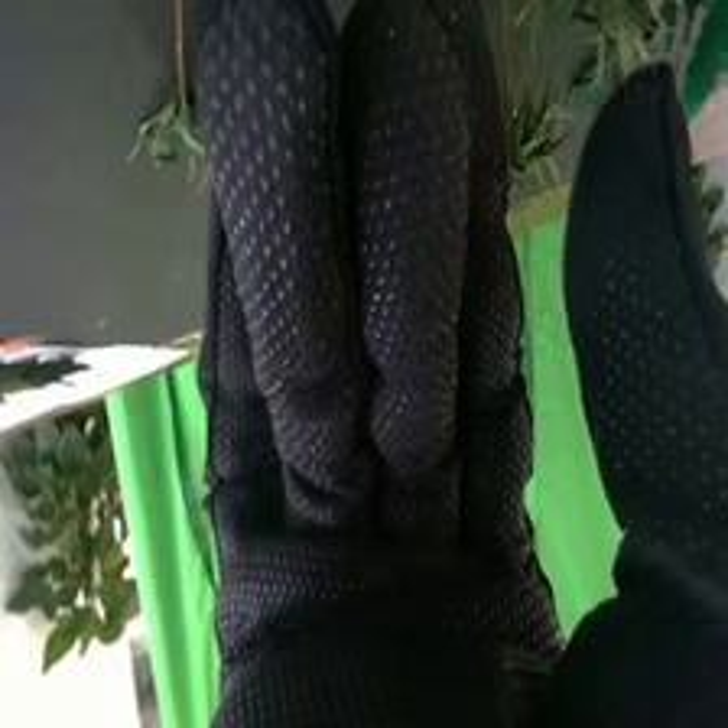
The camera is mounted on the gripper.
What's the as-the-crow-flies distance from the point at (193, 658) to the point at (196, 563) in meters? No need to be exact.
Roughly 0.2 m.
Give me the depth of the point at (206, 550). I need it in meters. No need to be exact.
Roughly 1.5 m.
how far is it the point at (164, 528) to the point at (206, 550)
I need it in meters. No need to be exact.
Roughly 0.2 m.
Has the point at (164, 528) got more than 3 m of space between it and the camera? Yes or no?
No.
